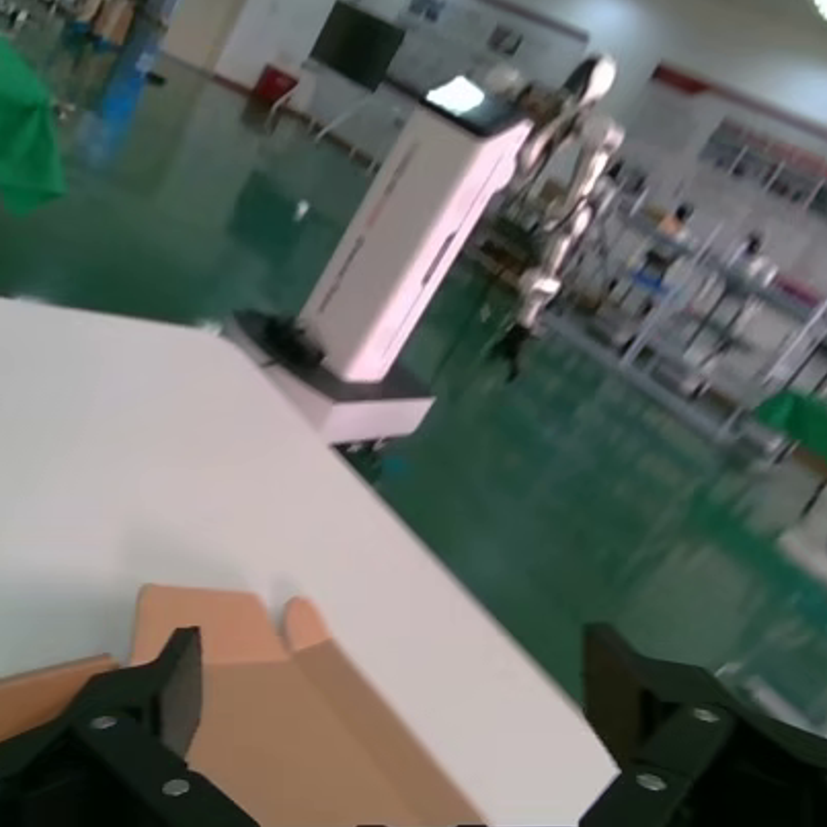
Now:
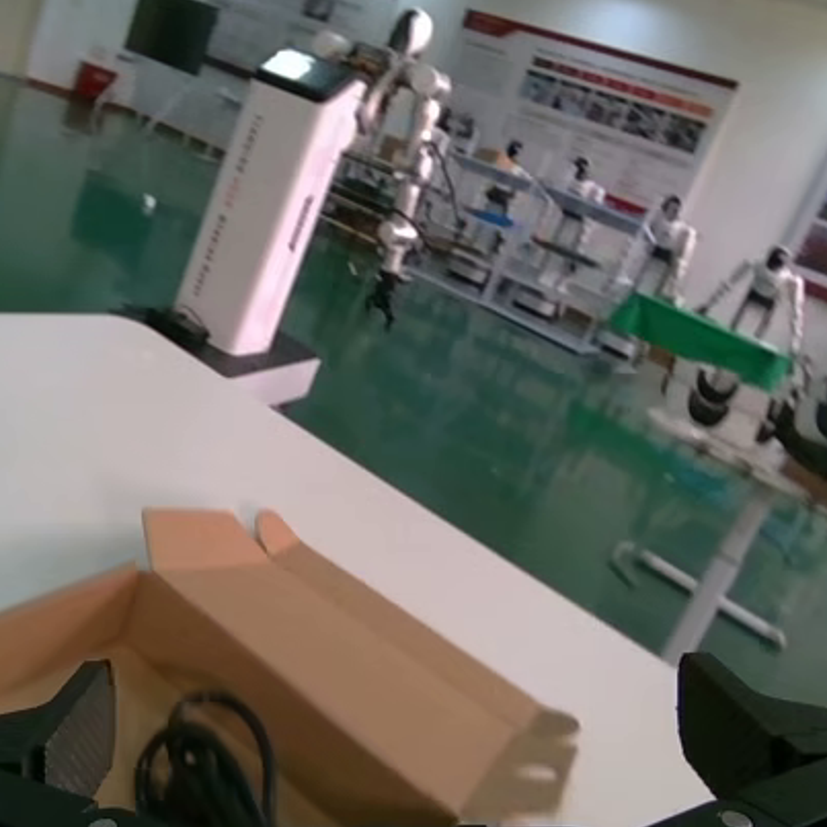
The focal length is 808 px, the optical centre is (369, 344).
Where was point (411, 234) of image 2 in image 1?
[552, 288]
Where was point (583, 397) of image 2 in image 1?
[712, 486]
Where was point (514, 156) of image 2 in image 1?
[681, 221]
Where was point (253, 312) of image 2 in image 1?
[373, 341]
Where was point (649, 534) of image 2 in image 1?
[761, 650]
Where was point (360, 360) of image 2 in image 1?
[479, 402]
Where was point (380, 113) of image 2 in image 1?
[542, 158]
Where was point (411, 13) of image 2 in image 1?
[594, 60]
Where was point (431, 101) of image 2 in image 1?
[601, 153]
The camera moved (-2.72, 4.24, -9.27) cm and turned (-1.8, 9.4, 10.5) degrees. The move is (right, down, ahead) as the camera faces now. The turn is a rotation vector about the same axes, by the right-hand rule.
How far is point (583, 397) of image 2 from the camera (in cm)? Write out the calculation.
Same point in image 1: (712, 486)
Lens distortion: small
Corrected for the turn = (712, 486) rotated by (1.8, -9.4, -10.5) degrees = (580, 404)
Shift in y = 404 - 397 = 7 px, too small to triangulate
Depth: about 403.5 cm
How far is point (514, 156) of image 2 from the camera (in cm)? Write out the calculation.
Same point in image 1: (681, 221)
Lens distortion: small
Corrected for the turn = (681, 221) rotated by (1.8, -9.4, -10.5) degrees = (510, 160)
Shift in x = 510 - 514 = -4 px, too small to triangulate
Depth: about 493.1 cm
